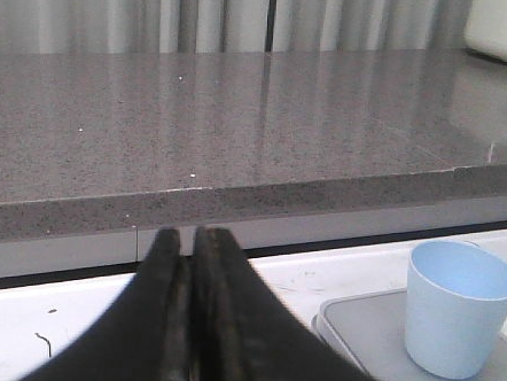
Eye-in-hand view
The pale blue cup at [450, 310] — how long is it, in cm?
about 10.3 centimetres
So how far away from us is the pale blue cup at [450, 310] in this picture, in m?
about 0.397 metres
